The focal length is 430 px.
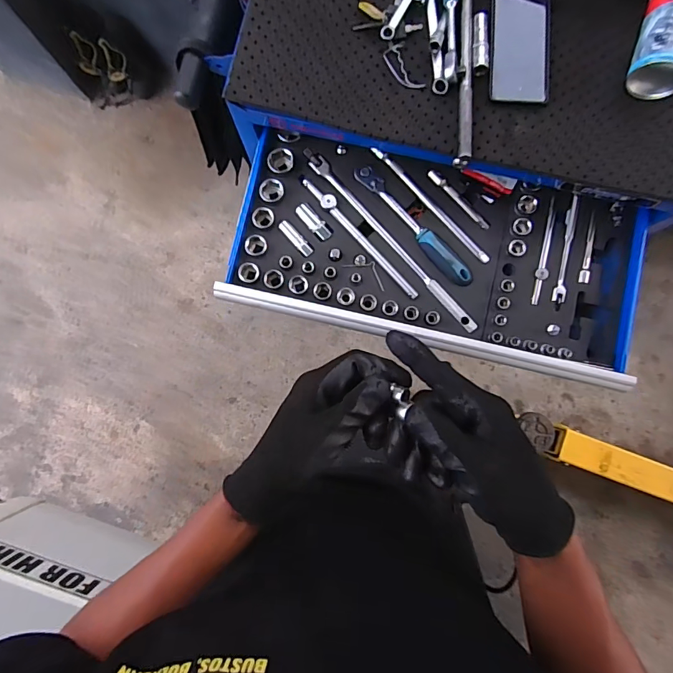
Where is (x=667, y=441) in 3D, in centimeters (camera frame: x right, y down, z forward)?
(117.7, 37.3, 153.5)

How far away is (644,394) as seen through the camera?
1586 millimetres

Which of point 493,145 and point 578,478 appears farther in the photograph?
point 578,478

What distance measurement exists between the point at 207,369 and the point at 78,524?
688 mm

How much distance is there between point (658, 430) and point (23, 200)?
245.2 centimetres

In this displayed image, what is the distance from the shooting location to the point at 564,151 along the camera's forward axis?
58.5cm

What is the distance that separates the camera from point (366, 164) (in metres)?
0.672

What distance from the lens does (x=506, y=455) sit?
326 millimetres

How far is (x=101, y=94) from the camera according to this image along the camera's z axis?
5.376ft

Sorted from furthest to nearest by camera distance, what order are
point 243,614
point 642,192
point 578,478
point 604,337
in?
point 578,478 → point 604,337 → point 642,192 → point 243,614

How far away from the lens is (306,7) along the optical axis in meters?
0.607

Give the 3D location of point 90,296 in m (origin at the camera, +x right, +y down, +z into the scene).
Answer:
(-0.877, -0.143, 1.541)

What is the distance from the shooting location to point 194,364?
1528 millimetres

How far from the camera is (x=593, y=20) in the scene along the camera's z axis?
0.601 meters

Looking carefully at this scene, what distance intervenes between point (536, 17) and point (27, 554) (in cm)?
119.6

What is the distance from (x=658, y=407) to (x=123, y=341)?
6.342ft

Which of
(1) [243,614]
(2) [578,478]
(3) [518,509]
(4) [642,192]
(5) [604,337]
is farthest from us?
(2) [578,478]

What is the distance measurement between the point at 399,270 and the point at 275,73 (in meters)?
0.320

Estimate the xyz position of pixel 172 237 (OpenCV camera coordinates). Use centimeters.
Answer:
(-59.9, -36.4, 158.2)

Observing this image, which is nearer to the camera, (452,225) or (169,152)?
(452,225)

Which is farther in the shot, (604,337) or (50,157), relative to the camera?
(50,157)

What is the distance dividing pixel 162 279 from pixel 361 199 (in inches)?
43.53

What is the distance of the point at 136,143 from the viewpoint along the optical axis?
1.613 metres
